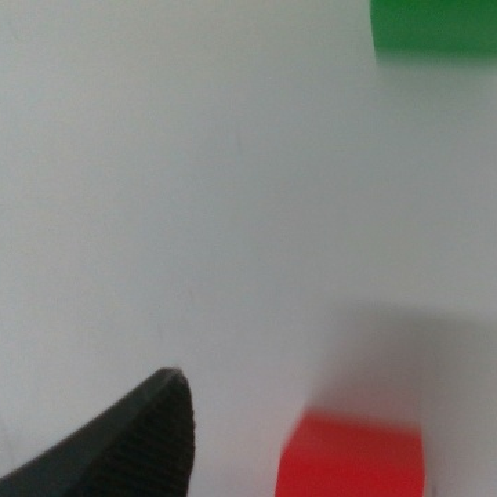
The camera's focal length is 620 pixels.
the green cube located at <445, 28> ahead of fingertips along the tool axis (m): 0.139
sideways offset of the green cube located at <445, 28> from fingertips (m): right: 0.029
